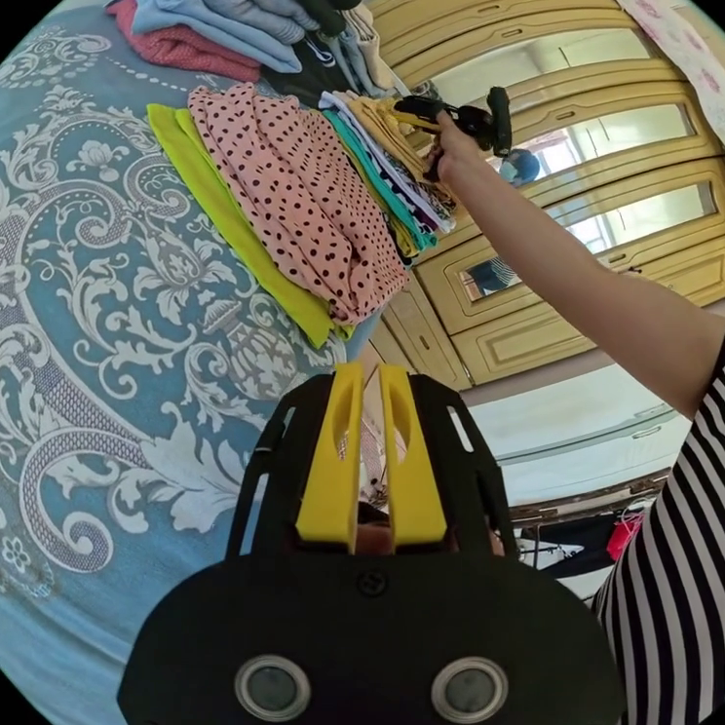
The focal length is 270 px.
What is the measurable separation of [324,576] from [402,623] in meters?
0.019

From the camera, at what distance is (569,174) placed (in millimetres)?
761

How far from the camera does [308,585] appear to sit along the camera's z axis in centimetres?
4.4

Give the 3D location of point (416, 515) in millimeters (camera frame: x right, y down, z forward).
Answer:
(14, 39, 63)

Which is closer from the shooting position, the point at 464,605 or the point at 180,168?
the point at 464,605

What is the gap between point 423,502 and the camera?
0.066 metres

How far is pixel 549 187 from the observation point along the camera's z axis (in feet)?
2.720

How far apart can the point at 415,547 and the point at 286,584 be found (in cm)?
3.3

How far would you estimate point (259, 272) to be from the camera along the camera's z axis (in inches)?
13.89

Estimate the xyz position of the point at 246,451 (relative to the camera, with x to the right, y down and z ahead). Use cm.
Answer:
(-12.2, 9.1, 26.2)

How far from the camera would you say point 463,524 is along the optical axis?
0.194 ft

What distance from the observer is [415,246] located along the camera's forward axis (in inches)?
30.29

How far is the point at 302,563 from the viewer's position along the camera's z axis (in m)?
0.048

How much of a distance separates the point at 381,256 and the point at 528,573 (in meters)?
0.612

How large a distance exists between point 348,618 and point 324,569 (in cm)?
1.2

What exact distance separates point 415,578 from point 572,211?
1.384 meters

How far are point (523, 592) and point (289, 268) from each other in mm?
398

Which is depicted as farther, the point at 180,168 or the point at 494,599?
the point at 180,168

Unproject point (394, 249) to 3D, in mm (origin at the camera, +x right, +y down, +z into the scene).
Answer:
(78, -284, 657)

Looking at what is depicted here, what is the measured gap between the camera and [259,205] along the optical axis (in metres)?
0.348
